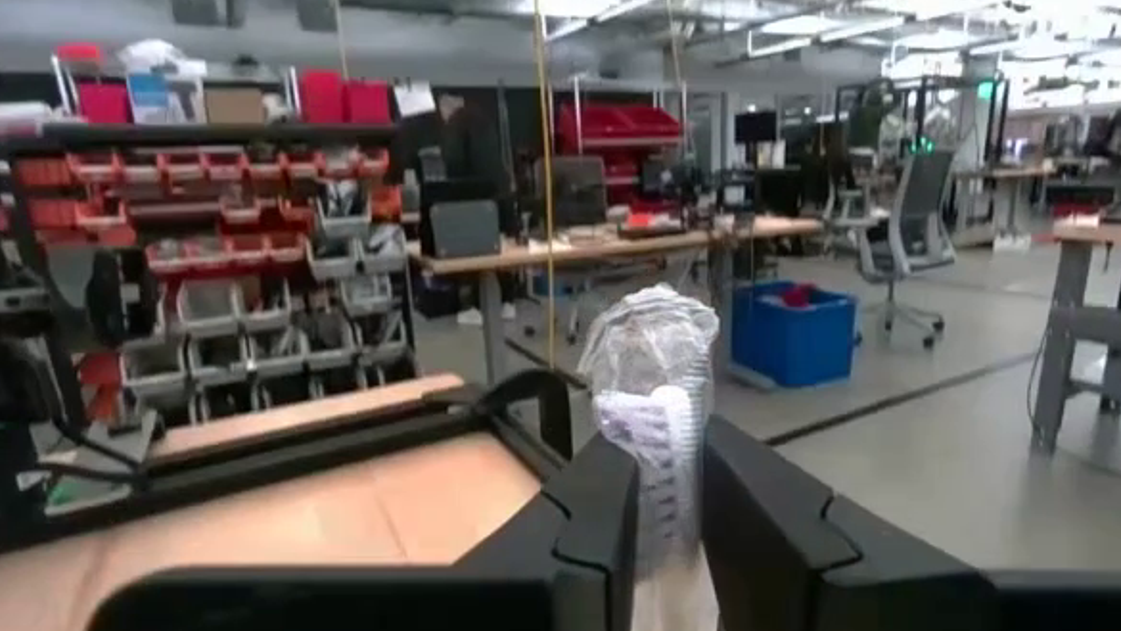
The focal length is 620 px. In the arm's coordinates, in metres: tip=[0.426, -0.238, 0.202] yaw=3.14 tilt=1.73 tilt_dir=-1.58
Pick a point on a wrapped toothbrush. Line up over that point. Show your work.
Wrapped toothbrush: pixel (646, 434)
Spot straight below the gripper: (664, 438)
Error right in the image ≈ -0.004 m
Error up in the image ≈ -0.014 m
Image right, in the arm's axes = (cos(yaw), sin(yaw)) = (cos(3.14), sin(3.14)) = (-1.000, 0.002)
Image up, in the arm's axes = (-sin(yaw), cos(yaw)) = (-0.002, -1.000)
Move = error right · image right + error up · image up = -0.004 · (-1.000, 0.002) + (-0.014) · (-0.002, -1.000) = (0.004, 0.014) m
Target = tip + move = (0.426, -0.238) + (0.004, 0.014) = (0.430, -0.224) m
Distance to move = √(0.004² + 0.014²) = 0.015 m
Lined up before moving (within 0.02 m)? 0.015 < 0.02, so yes
